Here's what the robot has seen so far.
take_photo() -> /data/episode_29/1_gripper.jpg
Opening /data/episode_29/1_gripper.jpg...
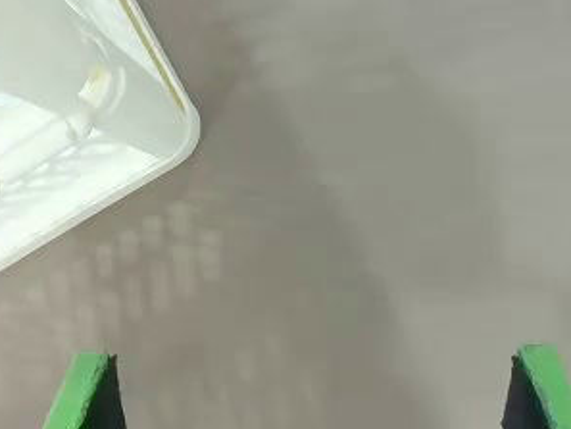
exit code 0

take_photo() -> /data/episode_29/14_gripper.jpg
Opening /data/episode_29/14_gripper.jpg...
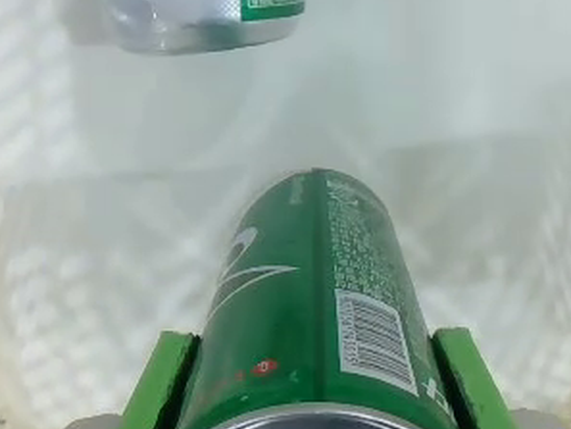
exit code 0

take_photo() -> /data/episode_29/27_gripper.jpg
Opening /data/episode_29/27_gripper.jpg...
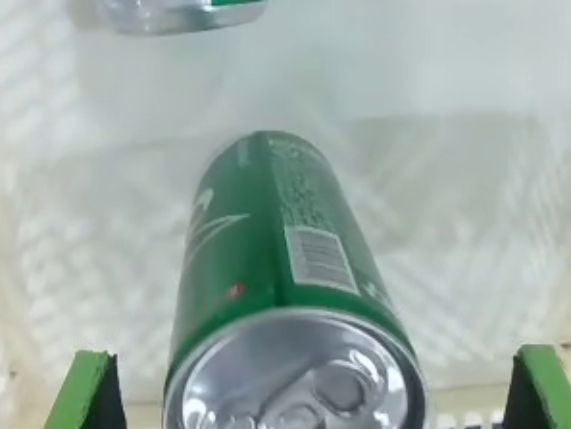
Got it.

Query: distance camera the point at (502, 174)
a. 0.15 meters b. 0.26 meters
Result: b
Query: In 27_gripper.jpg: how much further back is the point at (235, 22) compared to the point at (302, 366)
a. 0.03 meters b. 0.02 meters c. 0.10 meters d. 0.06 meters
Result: d
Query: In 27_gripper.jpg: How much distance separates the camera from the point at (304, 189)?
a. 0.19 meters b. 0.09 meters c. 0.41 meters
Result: a
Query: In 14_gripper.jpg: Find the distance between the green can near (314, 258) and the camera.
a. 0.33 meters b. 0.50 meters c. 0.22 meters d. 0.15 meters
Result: d
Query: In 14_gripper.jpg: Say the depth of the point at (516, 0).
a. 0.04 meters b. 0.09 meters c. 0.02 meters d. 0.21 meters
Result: d
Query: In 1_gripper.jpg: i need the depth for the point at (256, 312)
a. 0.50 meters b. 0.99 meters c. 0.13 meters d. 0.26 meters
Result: d
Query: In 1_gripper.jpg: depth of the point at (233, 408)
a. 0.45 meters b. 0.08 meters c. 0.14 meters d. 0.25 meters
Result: d
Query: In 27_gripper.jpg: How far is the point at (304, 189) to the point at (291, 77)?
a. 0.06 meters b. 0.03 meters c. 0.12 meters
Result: a
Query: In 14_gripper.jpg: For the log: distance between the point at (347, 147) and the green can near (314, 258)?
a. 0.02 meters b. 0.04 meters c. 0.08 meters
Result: c
